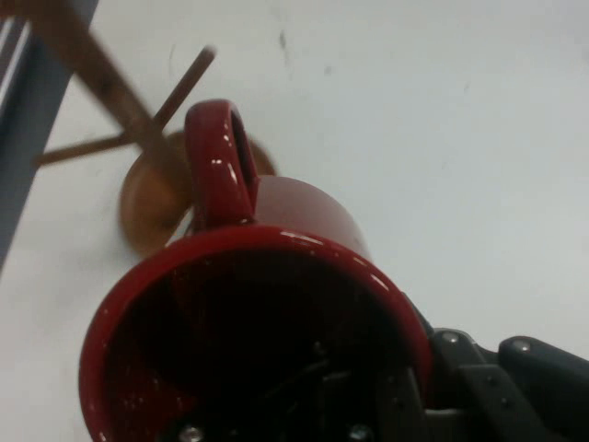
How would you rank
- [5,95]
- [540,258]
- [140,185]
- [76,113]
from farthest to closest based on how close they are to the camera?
[5,95] → [76,113] → [140,185] → [540,258]

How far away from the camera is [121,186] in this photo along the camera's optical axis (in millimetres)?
532

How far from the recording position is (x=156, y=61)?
58.1cm

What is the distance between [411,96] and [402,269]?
0.558 ft

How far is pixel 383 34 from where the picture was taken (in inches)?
21.88

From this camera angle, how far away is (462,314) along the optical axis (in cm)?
44.4

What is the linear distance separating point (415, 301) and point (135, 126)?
0.834 ft

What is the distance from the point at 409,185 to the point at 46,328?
0.339m

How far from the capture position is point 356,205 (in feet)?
1.611

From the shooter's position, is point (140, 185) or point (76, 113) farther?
point (76, 113)

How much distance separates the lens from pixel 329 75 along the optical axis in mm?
546

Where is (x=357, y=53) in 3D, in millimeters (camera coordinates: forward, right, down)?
(551, 62, -164)

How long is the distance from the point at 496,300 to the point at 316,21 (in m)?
0.327

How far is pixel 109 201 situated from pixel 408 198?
277mm

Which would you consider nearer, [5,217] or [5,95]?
[5,217]

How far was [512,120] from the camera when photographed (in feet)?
1.645

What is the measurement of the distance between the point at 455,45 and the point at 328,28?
0.126 meters

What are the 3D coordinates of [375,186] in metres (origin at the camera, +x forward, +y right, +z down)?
(0.495, 0.072, -0.030)

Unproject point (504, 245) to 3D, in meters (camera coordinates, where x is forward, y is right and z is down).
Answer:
(0.460, 0.172, 0.021)

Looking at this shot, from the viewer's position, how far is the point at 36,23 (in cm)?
25.9

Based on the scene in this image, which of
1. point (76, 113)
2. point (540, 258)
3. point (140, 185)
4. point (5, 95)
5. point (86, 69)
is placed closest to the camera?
point (86, 69)

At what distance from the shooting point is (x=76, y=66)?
11.40 inches

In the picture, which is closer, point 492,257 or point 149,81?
point 492,257
